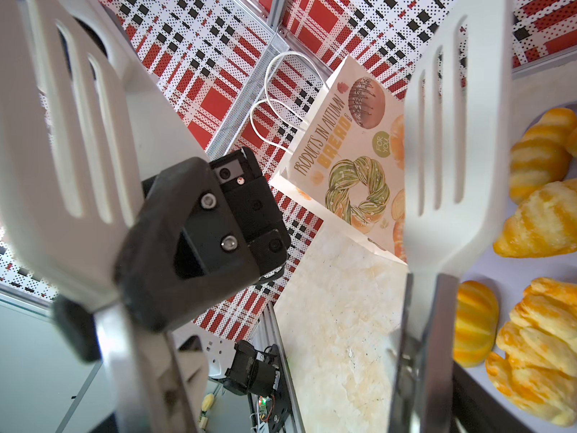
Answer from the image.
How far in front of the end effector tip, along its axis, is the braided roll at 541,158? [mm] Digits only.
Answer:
220
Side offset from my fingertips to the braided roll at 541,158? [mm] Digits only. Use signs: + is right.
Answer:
+286
